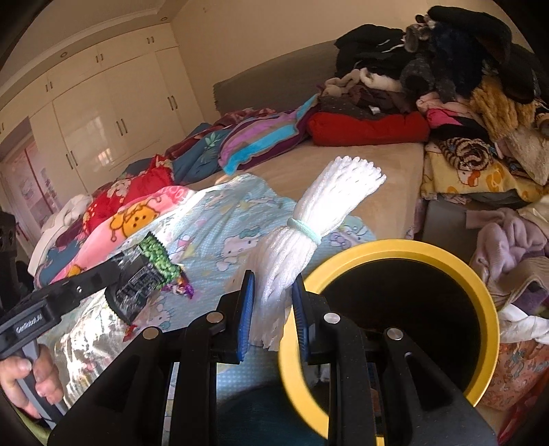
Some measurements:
Relative to the camera, point [401, 304] sits at a depth of 0.28 meters.
The difference in camera distance, point [140, 151] minus point [421, 228], is 1.54 meters.
The z-distance from the camera to point [317, 150] is 0.79 meters.
Between point [417, 310] and point [327, 210], the object deeper in the scene is point [417, 310].
The distance from point [140, 151] to point [151, 286] is 2.85 meters.
The scene depth at point [151, 286] is 0.15 meters.
